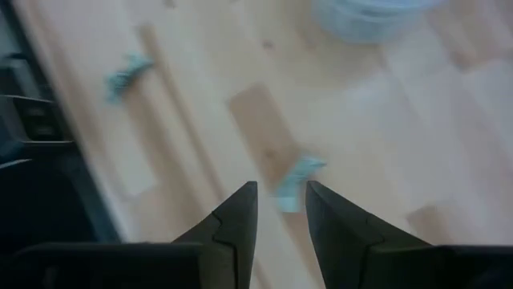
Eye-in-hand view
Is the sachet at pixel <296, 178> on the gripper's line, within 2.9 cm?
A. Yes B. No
B
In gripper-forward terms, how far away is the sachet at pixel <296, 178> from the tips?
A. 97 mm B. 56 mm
A
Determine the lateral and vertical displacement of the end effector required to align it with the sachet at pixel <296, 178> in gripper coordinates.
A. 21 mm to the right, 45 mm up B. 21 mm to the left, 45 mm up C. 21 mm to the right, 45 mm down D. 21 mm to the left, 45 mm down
C
